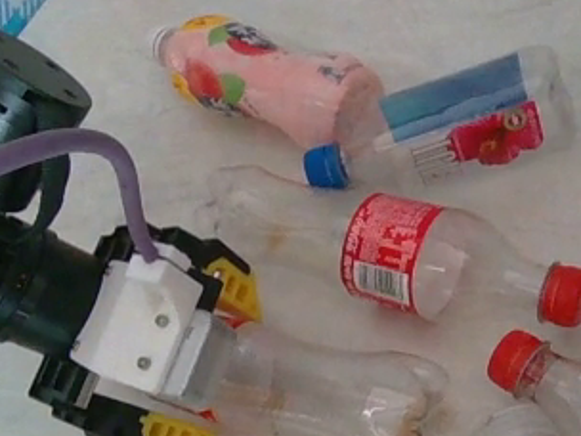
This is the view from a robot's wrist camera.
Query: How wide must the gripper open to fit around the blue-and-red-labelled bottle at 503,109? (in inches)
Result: Around 2.4 inches
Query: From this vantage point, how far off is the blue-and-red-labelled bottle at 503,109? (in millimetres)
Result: Around 423 millimetres
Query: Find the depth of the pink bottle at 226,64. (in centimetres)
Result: Around 51.7 centimetres
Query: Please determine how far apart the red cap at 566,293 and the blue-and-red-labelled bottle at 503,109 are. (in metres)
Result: Around 0.122 metres
